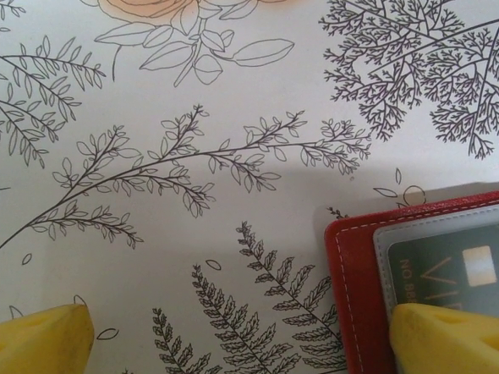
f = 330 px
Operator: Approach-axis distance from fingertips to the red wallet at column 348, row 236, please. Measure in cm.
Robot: Close to 1.3 cm.
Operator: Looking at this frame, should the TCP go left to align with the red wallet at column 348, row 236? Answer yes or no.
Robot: No
